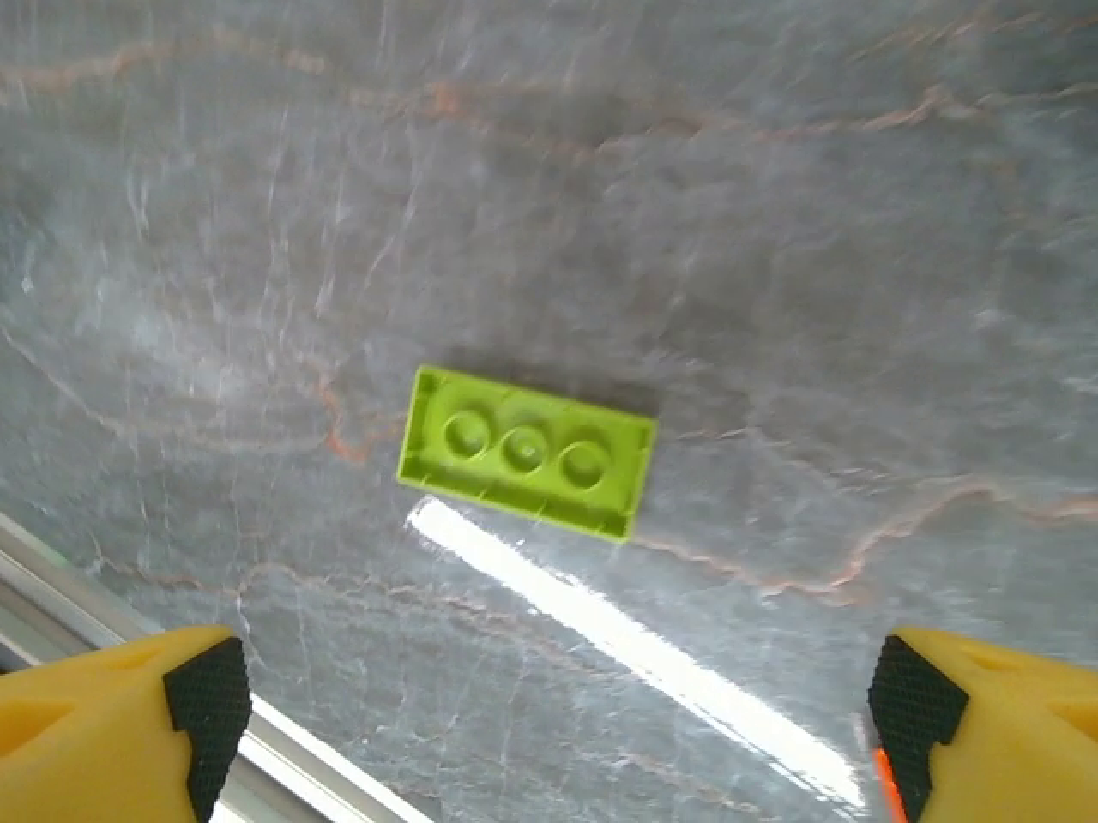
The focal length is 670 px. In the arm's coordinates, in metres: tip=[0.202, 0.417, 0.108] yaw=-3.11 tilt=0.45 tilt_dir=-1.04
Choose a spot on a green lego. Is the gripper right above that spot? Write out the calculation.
Green lego: pixel (561, 462)
Spot straight below the gripper: (626, 526)
Error right in the image ≈ -0.017 m
Error up in the image ≈ 0.016 m
Image right, in the arm's axes = (cos(yaw), sin(yaw)) = (cos(-3.11), sin(-3.11)) = (-1.000, -0.032)
Image up, in the arm's axes = (-sin(yaw), cos(yaw)) = (0.032, -1.000)
Move = error right * image right + error up * image up = -0.017 * (-1.000, -0.032) + 0.016 * (0.032, -1.000) = (0.018, -0.015) m
Goal = tip + move = (0.202, 0.417) + (0.018, -0.015) = (0.220, 0.402) m
Length of the move = sqrt(0.018^2 + (-0.015)^2) = 0.023 m
Lined up (within 0.02 m)? 0.023 >= 0.02, so no
